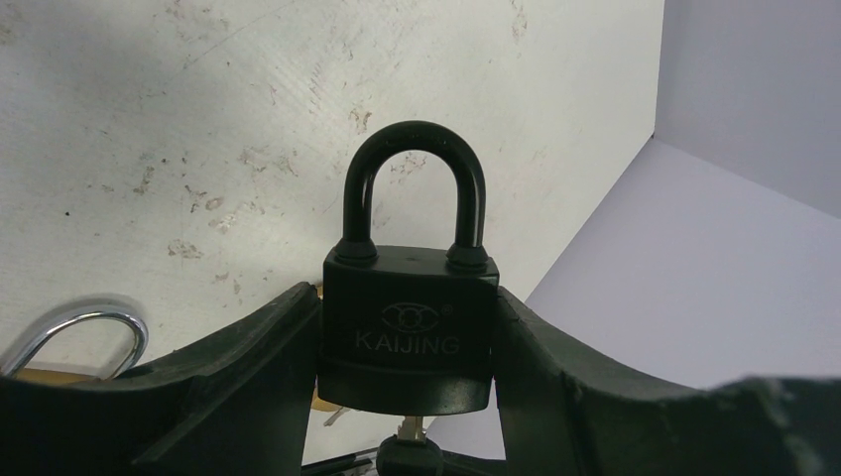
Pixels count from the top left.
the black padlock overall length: 8.7 centimetres.
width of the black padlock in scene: 5.1 centimetres.
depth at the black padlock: 12.3 centimetres.
